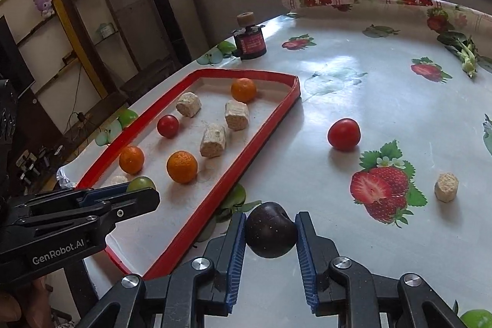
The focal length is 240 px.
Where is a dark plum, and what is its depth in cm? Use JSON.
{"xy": [271, 230], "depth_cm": 10.6}
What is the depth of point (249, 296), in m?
0.16
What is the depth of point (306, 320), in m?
0.14
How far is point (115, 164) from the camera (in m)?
0.30
